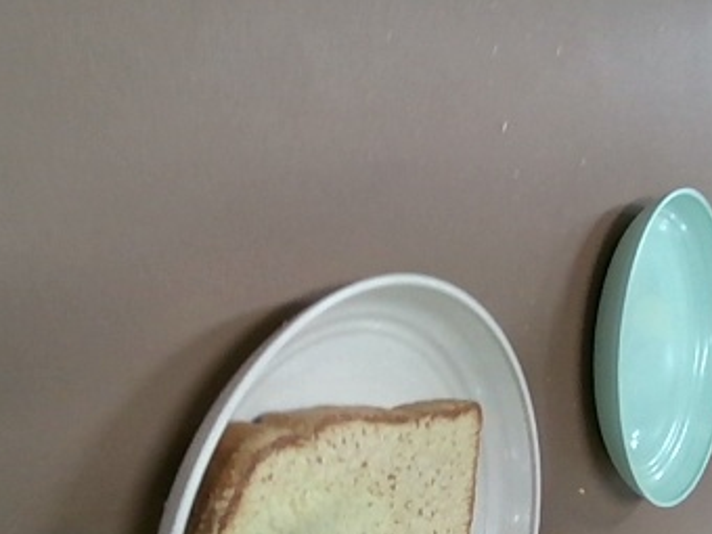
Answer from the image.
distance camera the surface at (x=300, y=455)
approximately 25.0 cm
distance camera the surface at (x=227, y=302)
approximately 26.0 cm
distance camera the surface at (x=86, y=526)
approximately 22.3 cm
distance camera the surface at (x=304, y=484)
approximately 25.1 cm
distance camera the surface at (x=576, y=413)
approximately 44.3 cm
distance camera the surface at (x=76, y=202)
approximately 22.3 cm
